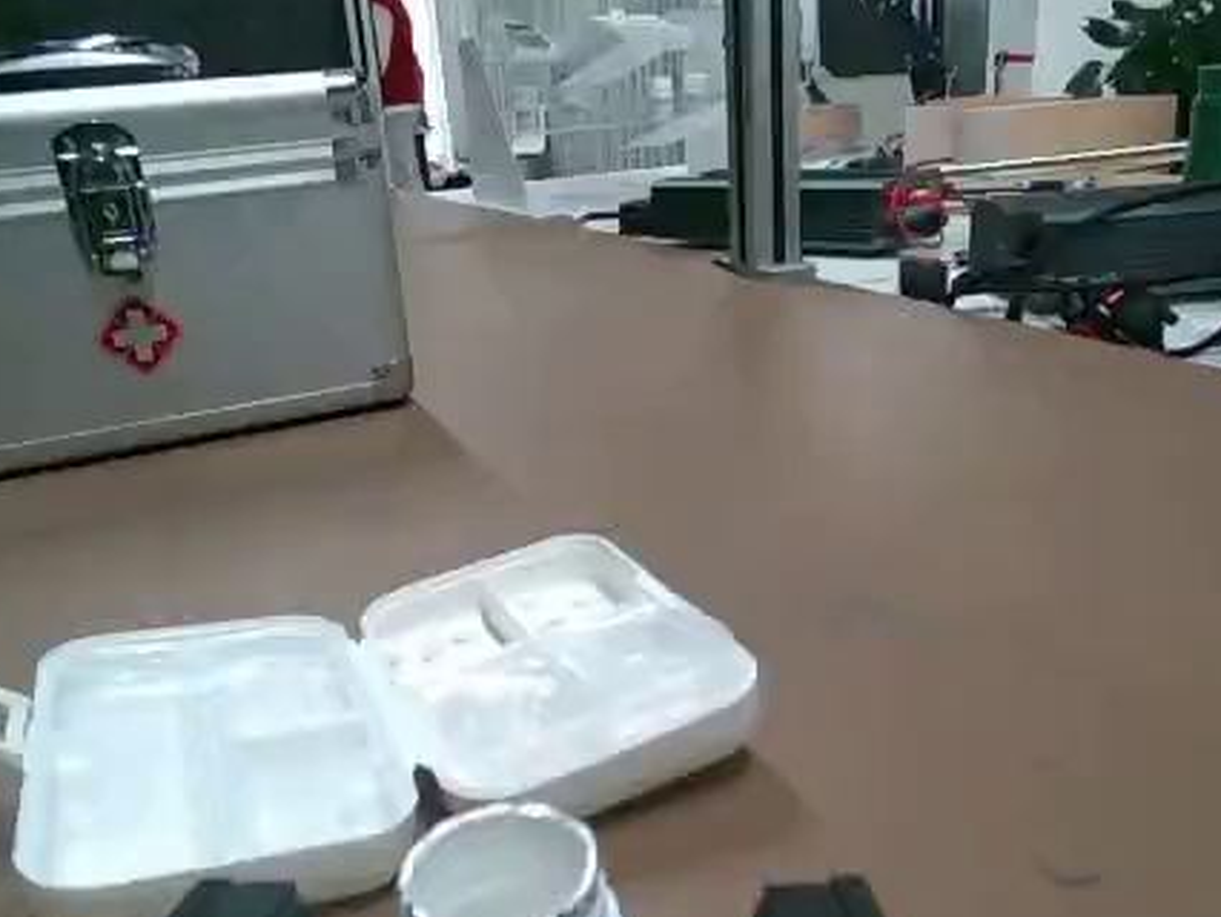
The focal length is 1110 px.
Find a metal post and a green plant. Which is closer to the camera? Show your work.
Metal post: at (758, 87), depth: about 78.0 cm
Green plant: at (1199, 30), depth: about 327.2 cm
Compare the depths: 78.0 < 327.2
Closer: metal post
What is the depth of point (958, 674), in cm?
28.5
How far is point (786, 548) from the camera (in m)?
0.367
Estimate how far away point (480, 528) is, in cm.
40.4
